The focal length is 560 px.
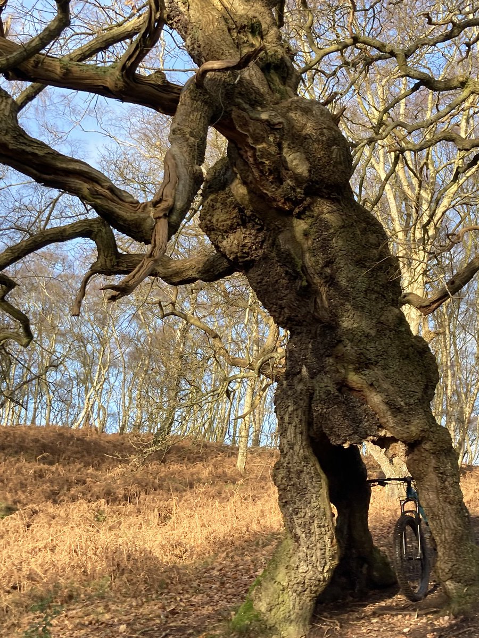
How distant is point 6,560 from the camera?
7.29m

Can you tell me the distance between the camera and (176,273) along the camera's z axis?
5.38 meters

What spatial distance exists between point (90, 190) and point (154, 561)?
481 cm

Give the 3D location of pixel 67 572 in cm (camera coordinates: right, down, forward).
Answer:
(-207, 306, 670)

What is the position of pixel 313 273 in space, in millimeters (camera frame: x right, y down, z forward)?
(670, -419, 5062)

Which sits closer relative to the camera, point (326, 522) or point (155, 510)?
point (326, 522)

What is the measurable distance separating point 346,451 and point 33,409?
2673 cm

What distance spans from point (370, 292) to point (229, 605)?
3383mm

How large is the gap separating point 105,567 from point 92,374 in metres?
24.1

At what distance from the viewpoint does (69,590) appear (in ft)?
20.5

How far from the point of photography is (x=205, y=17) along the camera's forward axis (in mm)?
5156

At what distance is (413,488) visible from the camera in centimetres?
651

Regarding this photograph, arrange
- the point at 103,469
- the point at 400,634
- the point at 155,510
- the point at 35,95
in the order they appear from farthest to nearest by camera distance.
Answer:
1. the point at 103,469
2. the point at 155,510
3. the point at 35,95
4. the point at 400,634

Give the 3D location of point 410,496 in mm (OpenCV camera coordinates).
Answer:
(1851, 1926, 6039)

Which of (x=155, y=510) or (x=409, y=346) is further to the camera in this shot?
(x=155, y=510)

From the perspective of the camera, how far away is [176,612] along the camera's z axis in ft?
18.1

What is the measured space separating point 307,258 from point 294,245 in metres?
0.21

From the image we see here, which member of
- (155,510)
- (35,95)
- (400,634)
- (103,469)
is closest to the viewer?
(400,634)

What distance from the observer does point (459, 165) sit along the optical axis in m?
6.49

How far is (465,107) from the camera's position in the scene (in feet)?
21.9

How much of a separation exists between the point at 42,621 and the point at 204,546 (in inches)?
108

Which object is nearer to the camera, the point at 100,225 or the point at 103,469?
the point at 100,225

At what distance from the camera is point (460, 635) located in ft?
13.6
